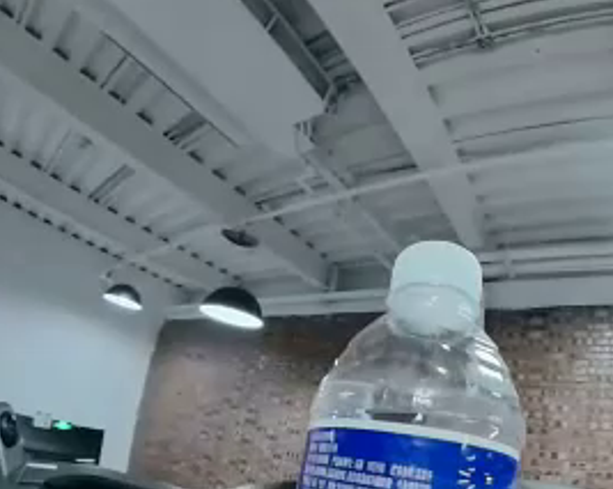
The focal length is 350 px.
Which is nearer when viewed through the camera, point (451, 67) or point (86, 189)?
point (451, 67)

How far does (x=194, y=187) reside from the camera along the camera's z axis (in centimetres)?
285.9

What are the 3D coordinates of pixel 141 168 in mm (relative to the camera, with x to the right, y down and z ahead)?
(-1271, -597, 2698)

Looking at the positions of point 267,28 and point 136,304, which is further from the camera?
point 136,304

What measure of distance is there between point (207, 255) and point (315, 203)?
9.424 feet

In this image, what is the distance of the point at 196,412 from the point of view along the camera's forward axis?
4.531 m

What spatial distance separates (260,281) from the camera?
196.23 inches

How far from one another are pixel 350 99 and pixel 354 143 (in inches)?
14.16

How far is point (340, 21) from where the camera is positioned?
1.367 metres

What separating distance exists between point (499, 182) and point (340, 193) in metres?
1.120

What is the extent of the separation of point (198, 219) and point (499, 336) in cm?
323.5

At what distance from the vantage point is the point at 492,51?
4.827ft

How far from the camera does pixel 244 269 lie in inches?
193.86

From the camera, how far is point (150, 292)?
5948 mm

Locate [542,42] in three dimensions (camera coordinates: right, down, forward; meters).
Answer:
(1.030, -1.017, 1.316)

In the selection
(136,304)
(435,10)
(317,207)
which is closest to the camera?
(435,10)

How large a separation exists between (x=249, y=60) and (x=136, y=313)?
526.0 cm

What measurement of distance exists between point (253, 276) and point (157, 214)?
1.634 meters

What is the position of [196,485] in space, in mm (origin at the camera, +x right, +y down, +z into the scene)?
(-1607, 3028, 3899)

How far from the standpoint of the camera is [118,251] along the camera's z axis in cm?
536.1

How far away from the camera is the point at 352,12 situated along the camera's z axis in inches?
54.47

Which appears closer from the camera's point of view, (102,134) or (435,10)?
(435,10)

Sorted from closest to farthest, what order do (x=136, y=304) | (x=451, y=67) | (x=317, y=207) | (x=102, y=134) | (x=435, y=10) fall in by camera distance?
1. (x=435, y=10)
2. (x=451, y=67)
3. (x=102, y=134)
4. (x=317, y=207)
5. (x=136, y=304)
